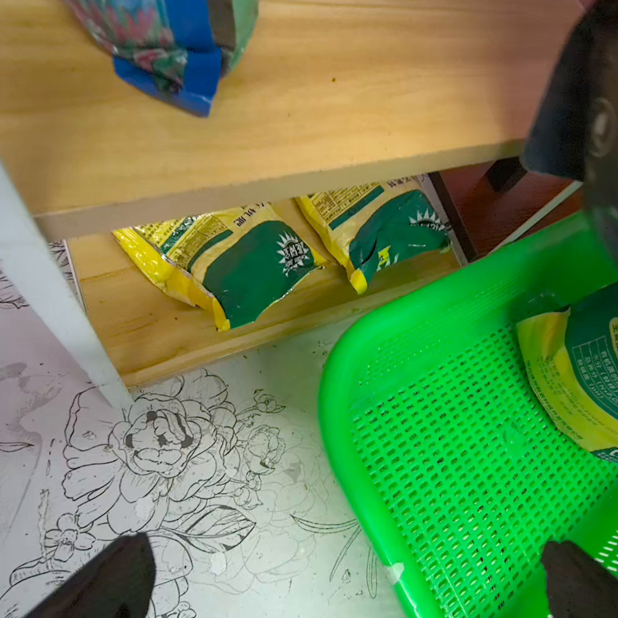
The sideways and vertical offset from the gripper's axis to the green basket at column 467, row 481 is 9.8 centimeters right and 17.0 centimeters down.
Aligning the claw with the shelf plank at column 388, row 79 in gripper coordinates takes 1.6 centimeters right and 9.6 centimeters up.
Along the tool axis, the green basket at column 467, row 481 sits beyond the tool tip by 18.6 centimeters.
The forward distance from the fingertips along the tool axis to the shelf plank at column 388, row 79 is 11.7 centimeters.
